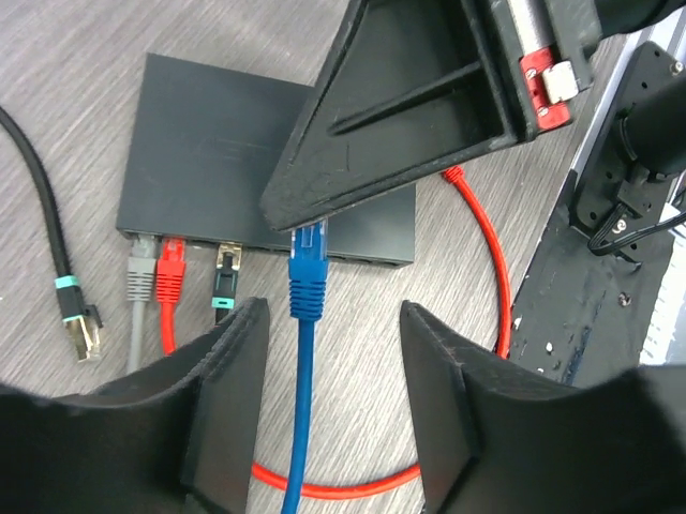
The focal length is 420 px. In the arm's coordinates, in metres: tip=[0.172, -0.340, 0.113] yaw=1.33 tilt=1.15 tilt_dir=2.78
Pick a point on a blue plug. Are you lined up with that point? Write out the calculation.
Blue plug: pixel (309, 257)
Going straight down, the gripper lands at: (293, 332)
Error right in the picture ≈ -0.011 m, after correcting for the viewing angle (in raw pixels, the point is right of the landing spot)
Error up in the picture ≈ 0.018 m
Picture right, in the arm's axes = (cos(yaw), sin(yaw)) = (cos(1.33), sin(1.33)) = (0.238, 0.971)
Picture up, in the arm's axes = (-sin(yaw), cos(yaw)) = (-0.971, 0.238)
Move = error right · picture right + error up · picture up = -0.011 · (0.238, 0.971) + 0.018 · (-0.971, 0.238) = (-0.020, -0.006) m
Goal = tip + move = (0.172, -0.340) + (-0.020, -0.006) = (0.152, -0.346) m
Length of the move = √((-0.020)² + (-0.006)²) = 0.021 m
Lined up (within 0.02 m)? 0.021 ≥ 0.02, so no
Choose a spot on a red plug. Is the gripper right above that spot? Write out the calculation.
Red plug: pixel (169, 269)
Going straight down, the gripper lands at: (293, 332)
Error right in the picture ≈ -0.067 m
Error up in the picture ≈ 0.030 m
Picture right, in the arm's axes = (cos(yaw), sin(yaw)) = (cos(1.33), sin(1.33)) = (0.238, 0.971)
Picture up, in the arm's axes = (-sin(yaw), cos(yaw)) = (-0.971, 0.238)
Move = error right · picture right + error up · picture up = -0.067 · (0.238, 0.971) + 0.030 · (-0.971, 0.238) = (-0.045, -0.058) m
Goal = tip + move = (0.172, -0.340) + (-0.045, -0.058) = (0.127, -0.398) m
Length of the move = √((-0.045)² + (-0.058)²) = 0.073 m
Lined up (within 0.02 m)? 0.073 ≥ 0.02, so no
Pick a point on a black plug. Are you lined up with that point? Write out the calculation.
Black plug: pixel (225, 283)
Going straight down, the gripper lands at: (293, 332)
Error right in the picture ≈ -0.039 m
Error up in the picture ≈ 0.024 m
Picture right, in the arm's axes = (cos(yaw), sin(yaw)) = (cos(1.33), sin(1.33)) = (0.238, 0.971)
Picture up, in the arm's axes = (-sin(yaw), cos(yaw)) = (-0.971, 0.238)
Move = error right · picture right + error up · picture up = -0.039 · (0.238, 0.971) + 0.024 · (-0.971, 0.238) = (-0.033, -0.032) m
Goal = tip + move = (0.172, -0.340) + (-0.033, -0.032) = (0.139, -0.372) m
Length of the move = √((-0.033)² + (-0.032)²) = 0.046 m
Lined up (within 0.02 m)? 0.046 ≥ 0.02, so no
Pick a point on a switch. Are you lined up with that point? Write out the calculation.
Switch: pixel (214, 139)
Going straight down, the gripper lands at: (293, 332)
Error right in the picture ≈ -0.049 m
Error up in the picture ≈ 0.099 m
Picture right, in the arm's axes = (cos(yaw), sin(yaw)) = (cos(1.33), sin(1.33)) = (0.238, 0.971)
Picture up, in the arm's axes = (-sin(yaw), cos(yaw)) = (-0.971, 0.238)
Move = error right · picture right + error up · picture up = -0.049 · (0.238, 0.971) + 0.099 · (-0.971, 0.238) = (-0.108, -0.024) m
Goal = tip + move = (0.172, -0.340) + (-0.108, -0.024) = (0.064, -0.364) m
Length of the move = √((-0.108)² + (-0.024)²) = 0.111 m
Lined up (within 0.02 m)? 0.111 ≥ 0.02, so no
